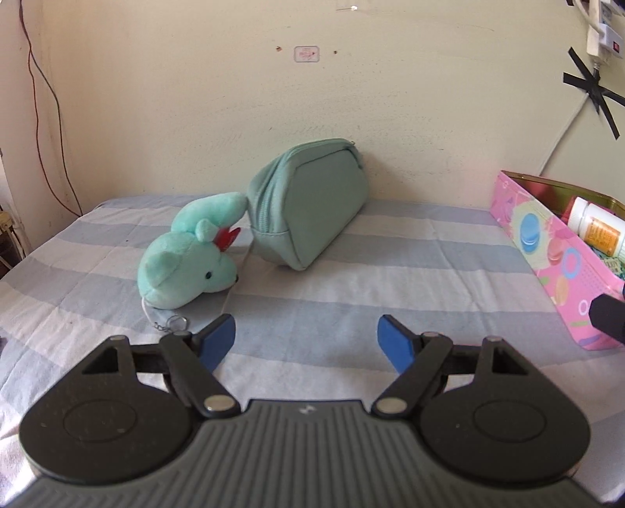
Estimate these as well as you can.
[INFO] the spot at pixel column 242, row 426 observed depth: 5.4 centimeters
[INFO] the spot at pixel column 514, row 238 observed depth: 30.0 centimeters
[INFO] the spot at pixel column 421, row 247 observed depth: 30.2 centimeters
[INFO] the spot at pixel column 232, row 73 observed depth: 35.3 centimeters
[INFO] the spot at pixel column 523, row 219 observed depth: 27.5 centimeters
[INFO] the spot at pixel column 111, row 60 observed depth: 34.3 centimeters
